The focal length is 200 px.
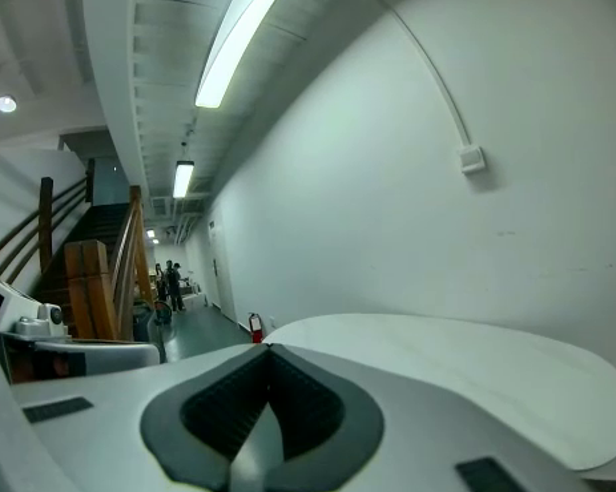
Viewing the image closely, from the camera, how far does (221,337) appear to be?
2.686 metres

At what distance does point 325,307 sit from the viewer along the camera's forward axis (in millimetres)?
1336

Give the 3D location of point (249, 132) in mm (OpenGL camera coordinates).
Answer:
(-581, 1202, -1884)

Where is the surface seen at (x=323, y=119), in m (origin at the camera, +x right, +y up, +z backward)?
(0.114, 0.754, -1.098)

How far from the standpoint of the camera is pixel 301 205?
140.2cm

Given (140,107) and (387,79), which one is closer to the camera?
(387,79)

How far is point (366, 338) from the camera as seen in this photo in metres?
0.731

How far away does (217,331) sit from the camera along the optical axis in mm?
2889

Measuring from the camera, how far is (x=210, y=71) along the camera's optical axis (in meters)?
0.847

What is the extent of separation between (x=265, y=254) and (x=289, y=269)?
42.2 centimetres

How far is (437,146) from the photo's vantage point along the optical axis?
683 millimetres

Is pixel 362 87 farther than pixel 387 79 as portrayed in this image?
Yes

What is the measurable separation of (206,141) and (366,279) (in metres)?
2.367

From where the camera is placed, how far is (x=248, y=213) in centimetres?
216.0

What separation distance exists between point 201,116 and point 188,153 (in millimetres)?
797

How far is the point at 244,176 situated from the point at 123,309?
1.762 meters

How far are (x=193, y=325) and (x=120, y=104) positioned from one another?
352.8 cm

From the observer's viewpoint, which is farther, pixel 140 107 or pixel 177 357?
pixel 177 357

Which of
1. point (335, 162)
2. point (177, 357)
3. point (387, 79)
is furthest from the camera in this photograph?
point (177, 357)

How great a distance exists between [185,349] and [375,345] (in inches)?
107.95

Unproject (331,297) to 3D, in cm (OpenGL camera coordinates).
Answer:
(15.7, -32.5, -127.3)

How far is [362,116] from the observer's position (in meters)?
0.904

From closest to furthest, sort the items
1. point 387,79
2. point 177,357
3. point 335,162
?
point 387,79 → point 335,162 → point 177,357
